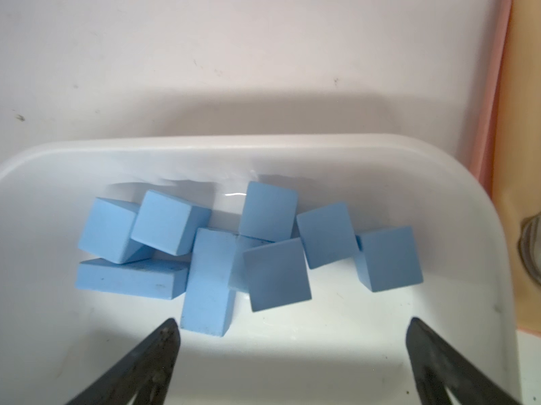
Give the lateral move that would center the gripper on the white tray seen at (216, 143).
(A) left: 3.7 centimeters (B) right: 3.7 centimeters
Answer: (A) left: 3.7 centimeters
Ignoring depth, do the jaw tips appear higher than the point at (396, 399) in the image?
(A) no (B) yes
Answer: (B) yes
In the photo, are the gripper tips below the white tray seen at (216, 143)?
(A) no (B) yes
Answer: (B) yes
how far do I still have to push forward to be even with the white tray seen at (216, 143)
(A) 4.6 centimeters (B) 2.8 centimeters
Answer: (A) 4.6 centimeters
